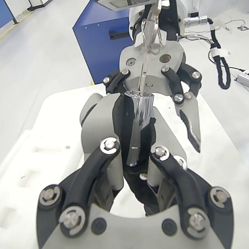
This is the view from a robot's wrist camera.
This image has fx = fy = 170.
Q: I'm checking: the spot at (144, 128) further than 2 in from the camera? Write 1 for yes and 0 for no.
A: 1
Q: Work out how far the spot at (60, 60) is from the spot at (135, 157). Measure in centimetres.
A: About 260.0 cm.
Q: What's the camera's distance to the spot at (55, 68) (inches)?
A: About 87.0 in.
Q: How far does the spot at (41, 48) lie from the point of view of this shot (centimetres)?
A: About 277.4 cm.
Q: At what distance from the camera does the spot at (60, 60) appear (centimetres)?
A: About 235.1 cm.
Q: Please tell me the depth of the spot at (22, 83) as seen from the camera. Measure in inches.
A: About 83.4 in.
